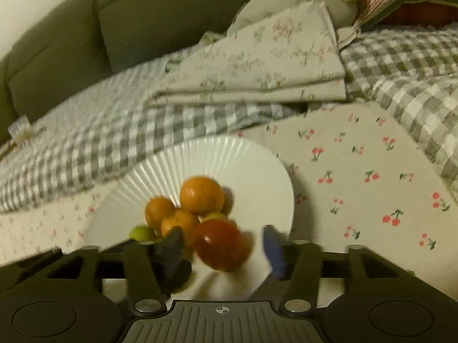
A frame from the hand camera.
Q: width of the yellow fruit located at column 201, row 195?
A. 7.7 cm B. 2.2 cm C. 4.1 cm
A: C. 4.1 cm
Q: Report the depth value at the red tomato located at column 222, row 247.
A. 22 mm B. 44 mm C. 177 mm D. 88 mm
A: C. 177 mm
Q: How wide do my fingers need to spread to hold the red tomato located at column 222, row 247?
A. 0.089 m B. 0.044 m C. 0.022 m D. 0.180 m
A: B. 0.044 m
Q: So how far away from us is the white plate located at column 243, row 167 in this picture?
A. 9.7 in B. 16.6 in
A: A. 9.7 in
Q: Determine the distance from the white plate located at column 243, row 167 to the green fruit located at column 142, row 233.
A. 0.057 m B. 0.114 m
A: B. 0.114 m
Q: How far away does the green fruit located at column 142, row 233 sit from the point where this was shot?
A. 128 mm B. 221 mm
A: B. 221 mm
